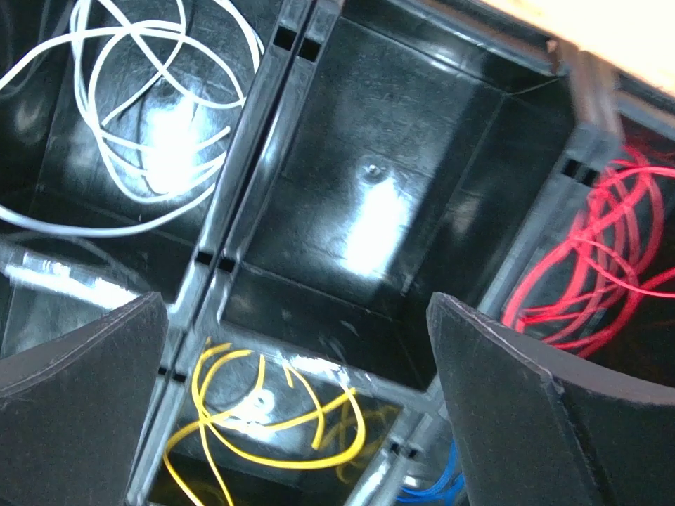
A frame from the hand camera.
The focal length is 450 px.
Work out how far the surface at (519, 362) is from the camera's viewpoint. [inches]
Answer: 3.6 in
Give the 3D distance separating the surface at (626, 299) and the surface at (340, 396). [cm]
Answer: 18.2 cm
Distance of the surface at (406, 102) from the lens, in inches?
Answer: 9.7 in
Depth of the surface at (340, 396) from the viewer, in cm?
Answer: 30.3 cm
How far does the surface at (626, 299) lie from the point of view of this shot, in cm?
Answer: 28.0 cm
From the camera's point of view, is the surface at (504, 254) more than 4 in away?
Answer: yes
